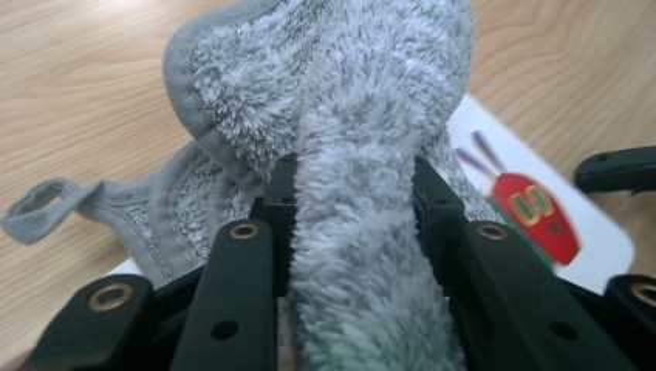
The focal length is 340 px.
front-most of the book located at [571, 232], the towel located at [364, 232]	the towel
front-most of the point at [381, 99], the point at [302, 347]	the point at [302, 347]
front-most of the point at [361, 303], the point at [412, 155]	the point at [361, 303]
